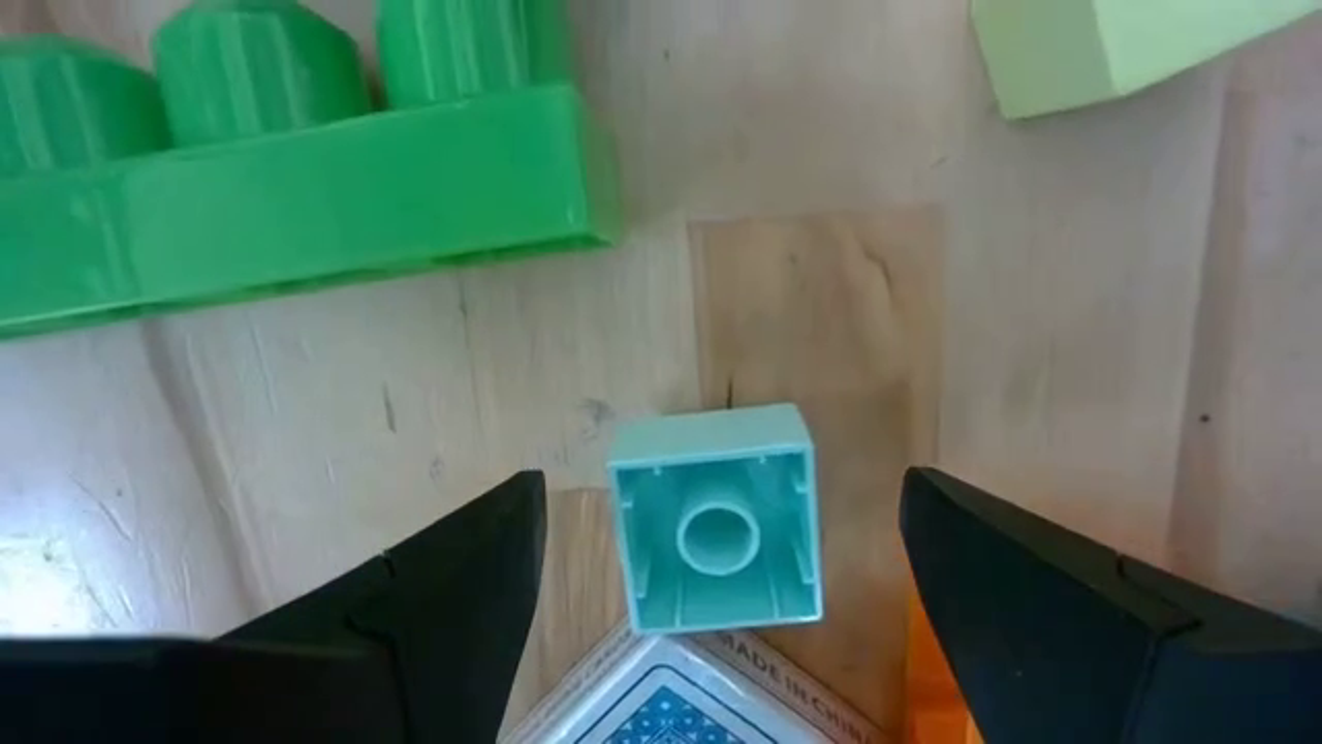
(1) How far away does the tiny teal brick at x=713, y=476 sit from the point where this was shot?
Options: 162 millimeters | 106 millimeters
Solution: 106 millimeters
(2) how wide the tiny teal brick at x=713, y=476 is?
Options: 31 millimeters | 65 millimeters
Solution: 31 millimeters
